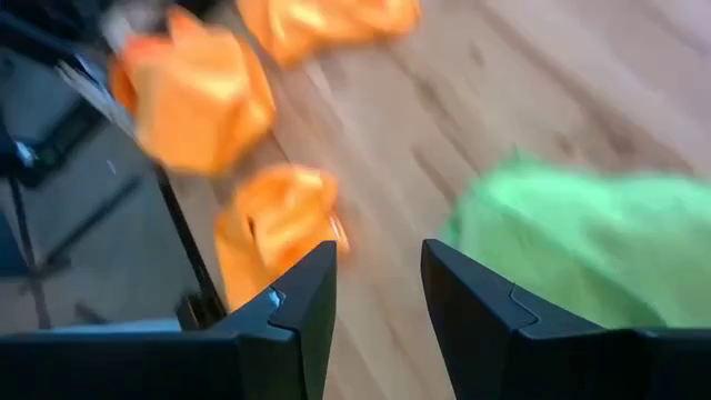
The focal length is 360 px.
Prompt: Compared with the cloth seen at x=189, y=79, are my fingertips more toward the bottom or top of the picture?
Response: bottom

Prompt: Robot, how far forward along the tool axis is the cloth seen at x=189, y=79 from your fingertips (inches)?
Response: ~13.1 inches

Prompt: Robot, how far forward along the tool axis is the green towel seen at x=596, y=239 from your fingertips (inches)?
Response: ~4.0 inches

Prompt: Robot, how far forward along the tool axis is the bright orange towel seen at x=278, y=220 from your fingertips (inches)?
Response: ~11.3 inches

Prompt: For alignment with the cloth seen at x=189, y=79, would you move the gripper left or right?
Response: left

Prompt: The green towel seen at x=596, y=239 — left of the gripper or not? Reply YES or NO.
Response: NO

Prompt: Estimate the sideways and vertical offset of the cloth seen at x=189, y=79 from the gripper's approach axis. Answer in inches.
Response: left by 7.7 inches, up by 1.5 inches

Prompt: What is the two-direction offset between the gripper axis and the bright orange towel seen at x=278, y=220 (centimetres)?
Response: left by 9.7 centimetres, down by 11.6 centimetres

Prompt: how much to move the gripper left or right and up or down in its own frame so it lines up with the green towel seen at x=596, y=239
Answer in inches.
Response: right by 5.5 inches, down by 1.8 inches

